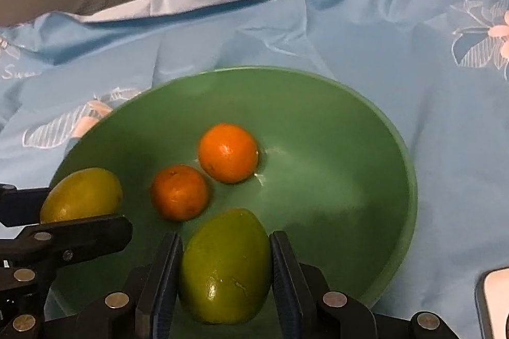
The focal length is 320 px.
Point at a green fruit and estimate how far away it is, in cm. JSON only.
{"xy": [225, 271], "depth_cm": 9.6}
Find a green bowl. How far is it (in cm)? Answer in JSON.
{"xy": [334, 180], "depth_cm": 22.1}
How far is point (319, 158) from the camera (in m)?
0.231
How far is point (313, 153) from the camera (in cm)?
23.4
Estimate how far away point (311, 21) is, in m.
0.419
